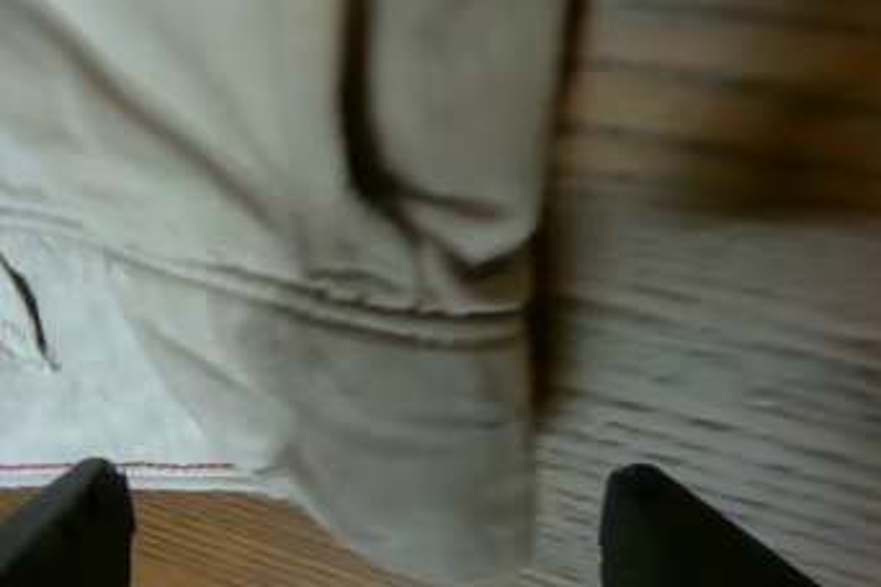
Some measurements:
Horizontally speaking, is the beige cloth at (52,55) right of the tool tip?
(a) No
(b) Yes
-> (a)
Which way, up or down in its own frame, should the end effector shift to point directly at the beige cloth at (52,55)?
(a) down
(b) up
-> (b)
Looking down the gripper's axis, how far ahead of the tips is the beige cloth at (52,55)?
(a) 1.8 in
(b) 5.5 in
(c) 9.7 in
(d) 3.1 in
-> (d)
